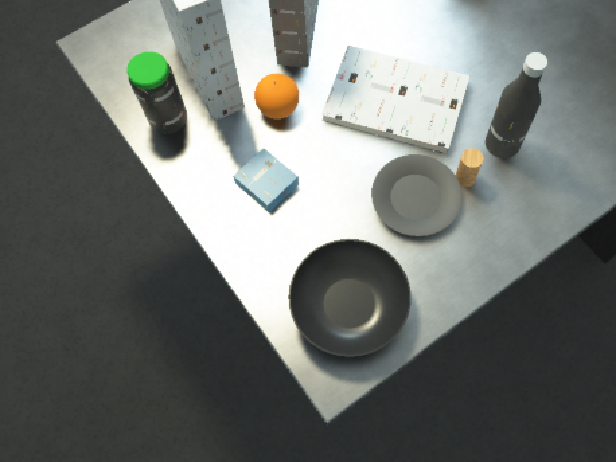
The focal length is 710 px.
Could you tell me how far apart the bottle at column 517, row 109 and the bowl at column 349, row 297 really are in centimetres? Format: JSON
Answer: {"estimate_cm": 38.2}
How far would I have to move to get from the box at column 191, row 11 to the point at column 203, row 219 in a straight line in centimetres? Format: JSON
Answer: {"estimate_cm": 33.7}
What is the distance between the camera and the bowl at column 349, row 297 in centimetres? Format: JSON
Answer: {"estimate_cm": 110.2}
How much more remote from the camera is the point at column 293, row 28 than the box at column 191, row 11 in centimetres? Format: JSON
Answer: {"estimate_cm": 19.1}
